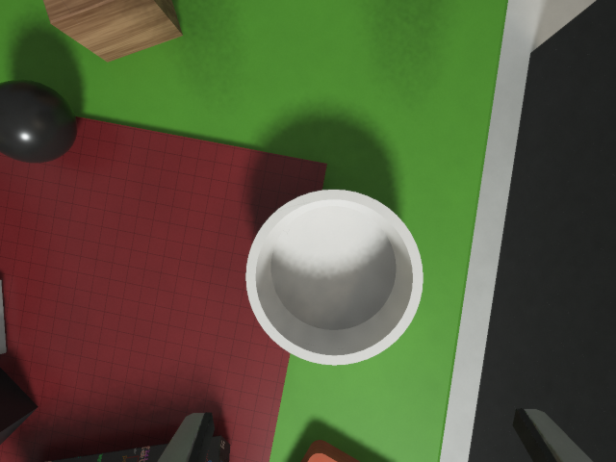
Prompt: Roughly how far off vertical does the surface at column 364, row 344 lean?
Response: Around 3°.

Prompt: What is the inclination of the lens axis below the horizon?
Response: Around 86°.

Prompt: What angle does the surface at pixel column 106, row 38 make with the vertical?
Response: Around 0°.

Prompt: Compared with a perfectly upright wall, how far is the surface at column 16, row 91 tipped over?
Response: Around 52°.

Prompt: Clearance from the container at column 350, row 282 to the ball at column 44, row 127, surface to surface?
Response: Around 4.3 in.

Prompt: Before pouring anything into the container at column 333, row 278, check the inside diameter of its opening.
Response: Around 2.8 in.

